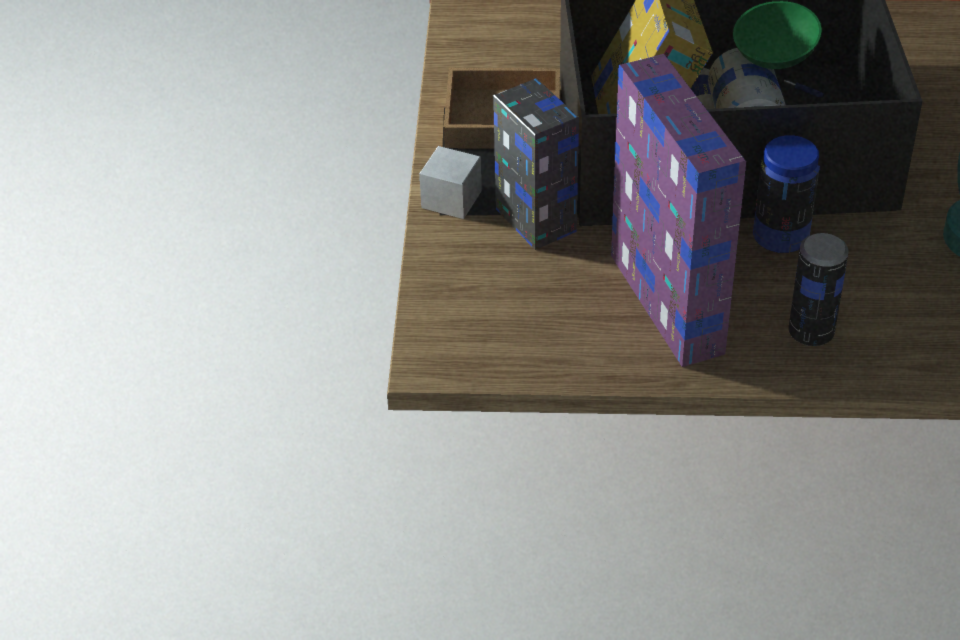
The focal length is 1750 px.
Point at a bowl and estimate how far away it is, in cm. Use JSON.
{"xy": [777, 34], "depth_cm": 222.2}
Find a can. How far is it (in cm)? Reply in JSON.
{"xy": [818, 289], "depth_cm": 194.3}
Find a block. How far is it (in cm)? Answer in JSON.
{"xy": [450, 182], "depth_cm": 214.5}
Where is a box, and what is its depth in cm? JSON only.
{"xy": [675, 208], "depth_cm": 187.8}
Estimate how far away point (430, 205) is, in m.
2.186
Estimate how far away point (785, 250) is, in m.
2.112
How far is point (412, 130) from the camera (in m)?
3.439
